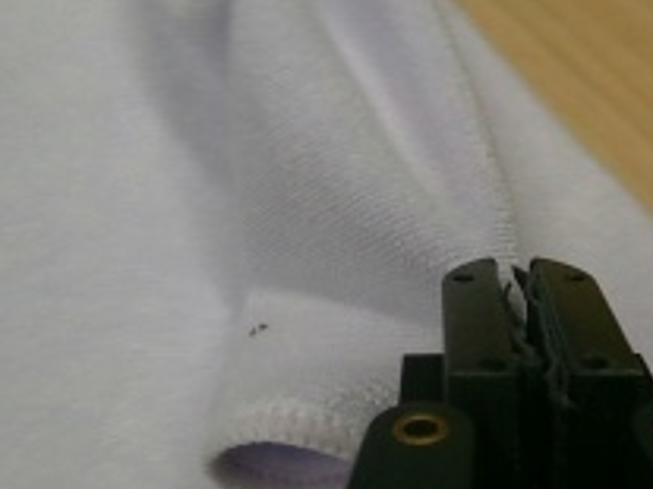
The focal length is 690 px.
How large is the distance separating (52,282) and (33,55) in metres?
0.07

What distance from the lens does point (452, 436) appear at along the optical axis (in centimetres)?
6.8

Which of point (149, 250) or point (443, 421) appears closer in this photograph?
point (443, 421)

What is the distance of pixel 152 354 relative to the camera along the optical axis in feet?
0.56

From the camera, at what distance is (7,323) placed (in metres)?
0.18

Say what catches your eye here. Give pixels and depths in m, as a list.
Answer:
- white garment (105, 175): 0.194 m

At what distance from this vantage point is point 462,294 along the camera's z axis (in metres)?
0.10

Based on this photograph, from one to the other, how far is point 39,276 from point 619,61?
175 mm

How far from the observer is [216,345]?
16.8 centimetres

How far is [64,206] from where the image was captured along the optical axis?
0.19 m

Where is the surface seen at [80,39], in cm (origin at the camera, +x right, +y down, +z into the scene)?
(-6.8, -5.8, 21.4)

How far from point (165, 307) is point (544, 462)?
0.379 ft

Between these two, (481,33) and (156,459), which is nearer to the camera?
(156,459)

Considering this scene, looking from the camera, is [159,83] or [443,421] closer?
[443,421]

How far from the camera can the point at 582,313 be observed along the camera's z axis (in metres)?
0.09

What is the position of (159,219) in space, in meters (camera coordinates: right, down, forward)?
(-0.041, -0.006, 0.186)

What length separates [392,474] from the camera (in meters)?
0.06
